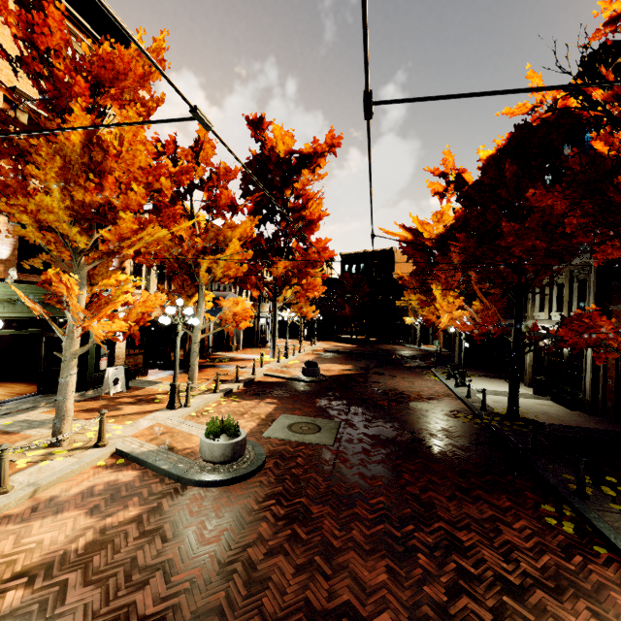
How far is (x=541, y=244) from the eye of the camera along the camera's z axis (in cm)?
718

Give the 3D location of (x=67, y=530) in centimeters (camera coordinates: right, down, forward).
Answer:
(-380, 343, 485)

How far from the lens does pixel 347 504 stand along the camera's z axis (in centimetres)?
591

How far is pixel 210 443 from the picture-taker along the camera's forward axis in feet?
22.1

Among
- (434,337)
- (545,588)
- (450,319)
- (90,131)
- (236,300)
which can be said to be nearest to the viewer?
(545,588)

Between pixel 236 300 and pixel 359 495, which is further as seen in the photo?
pixel 236 300

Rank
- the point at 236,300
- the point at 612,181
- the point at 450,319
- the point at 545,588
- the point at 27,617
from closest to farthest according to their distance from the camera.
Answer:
the point at 27,617 < the point at 545,588 < the point at 612,181 < the point at 236,300 < the point at 450,319

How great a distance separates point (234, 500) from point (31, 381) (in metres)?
12.2

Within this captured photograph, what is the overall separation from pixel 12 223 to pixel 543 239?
14.3 meters

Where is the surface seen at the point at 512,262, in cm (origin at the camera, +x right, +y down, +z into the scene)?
(663, -157, 1017)

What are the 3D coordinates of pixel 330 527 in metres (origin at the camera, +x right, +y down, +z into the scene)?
(0.34, 3.66, 5.23)

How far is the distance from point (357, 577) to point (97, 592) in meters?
3.31

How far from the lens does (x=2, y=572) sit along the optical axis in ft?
13.3

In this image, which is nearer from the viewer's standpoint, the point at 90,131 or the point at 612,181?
the point at 612,181

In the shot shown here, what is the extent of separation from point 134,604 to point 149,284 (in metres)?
13.4

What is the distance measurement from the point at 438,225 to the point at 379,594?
21529 millimetres

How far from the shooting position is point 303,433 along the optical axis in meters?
9.23

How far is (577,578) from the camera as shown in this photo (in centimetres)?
444

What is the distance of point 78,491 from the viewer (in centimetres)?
586

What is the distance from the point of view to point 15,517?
5.07m

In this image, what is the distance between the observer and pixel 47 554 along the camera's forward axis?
14.4 feet

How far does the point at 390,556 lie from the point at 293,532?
154cm

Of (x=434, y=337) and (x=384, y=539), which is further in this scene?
(x=434, y=337)
